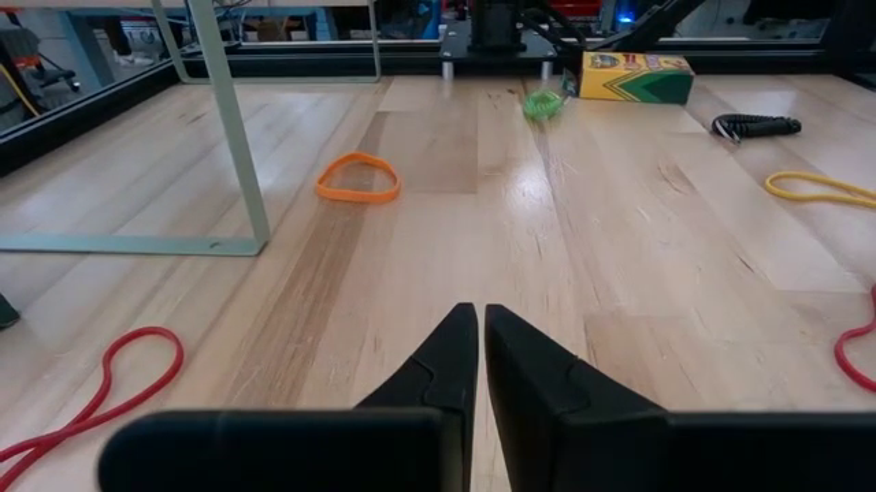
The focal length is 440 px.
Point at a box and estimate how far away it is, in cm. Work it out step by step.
Pixel: (637, 77)
Opposite edges: (581, 74), (692, 81)
Size in the image = sqrt((692 - 581)^2 + (81 - 74)^2) = 111 px
Physical size ≈ 9.6 cm
Depth = focal length * physical size / size in the image = 440 * 9.6 / 111 = 38.1 cm
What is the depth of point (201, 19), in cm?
17.2
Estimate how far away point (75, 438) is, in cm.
15.2
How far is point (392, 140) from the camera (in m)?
0.354
